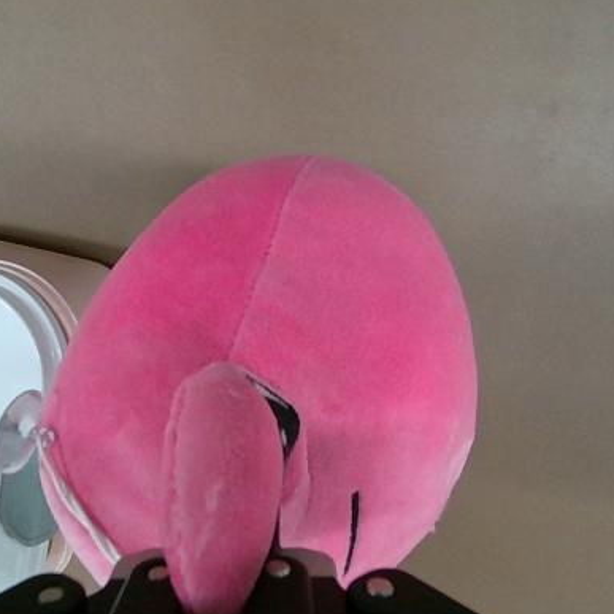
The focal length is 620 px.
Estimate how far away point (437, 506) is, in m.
0.19
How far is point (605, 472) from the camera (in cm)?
45.2
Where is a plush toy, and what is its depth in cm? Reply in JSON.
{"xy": [267, 367], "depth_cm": 17.0}
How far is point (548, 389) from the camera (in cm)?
44.8
